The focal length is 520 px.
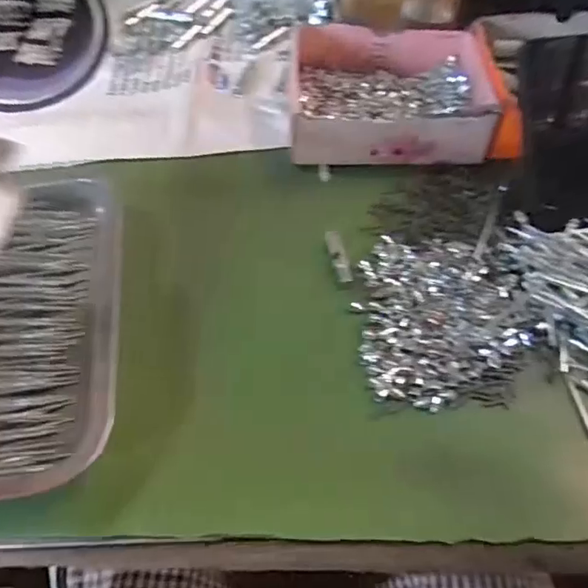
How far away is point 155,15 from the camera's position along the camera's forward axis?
0.609 metres

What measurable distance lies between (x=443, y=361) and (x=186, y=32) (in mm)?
473

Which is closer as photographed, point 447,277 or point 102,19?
point 447,277

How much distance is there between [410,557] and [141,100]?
0.478m

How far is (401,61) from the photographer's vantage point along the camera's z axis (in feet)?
1.674

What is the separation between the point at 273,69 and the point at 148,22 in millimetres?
172

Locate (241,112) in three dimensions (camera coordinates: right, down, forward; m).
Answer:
(-0.053, -0.182, 0.522)

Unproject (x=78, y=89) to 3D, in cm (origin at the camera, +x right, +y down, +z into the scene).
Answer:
(-23.0, -21.8, 55.6)

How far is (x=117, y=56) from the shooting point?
57.9 cm

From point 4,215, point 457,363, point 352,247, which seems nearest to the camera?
point 4,215

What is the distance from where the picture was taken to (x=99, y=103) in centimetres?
52.9

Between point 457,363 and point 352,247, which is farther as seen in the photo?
point 352,247

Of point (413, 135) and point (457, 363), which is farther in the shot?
point (413, 135)

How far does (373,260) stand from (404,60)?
0.229 m

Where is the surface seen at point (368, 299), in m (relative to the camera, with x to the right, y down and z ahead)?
(0.057, 0.004, 0.395)

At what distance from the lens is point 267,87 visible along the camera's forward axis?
539mm

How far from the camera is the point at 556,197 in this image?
0.455 metres

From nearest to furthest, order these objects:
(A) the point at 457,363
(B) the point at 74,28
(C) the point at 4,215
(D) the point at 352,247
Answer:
1. (C) the point at 4,215
2. (A) the point at 457,363
3. (D) the point at 352,247
4. (B) the point at 74,28

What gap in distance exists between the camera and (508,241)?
40.7 centimetres

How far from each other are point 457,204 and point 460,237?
0.106 feet

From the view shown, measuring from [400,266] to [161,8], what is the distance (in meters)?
0.446

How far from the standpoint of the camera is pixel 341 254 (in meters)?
0.415

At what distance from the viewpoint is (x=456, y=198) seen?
0.434m
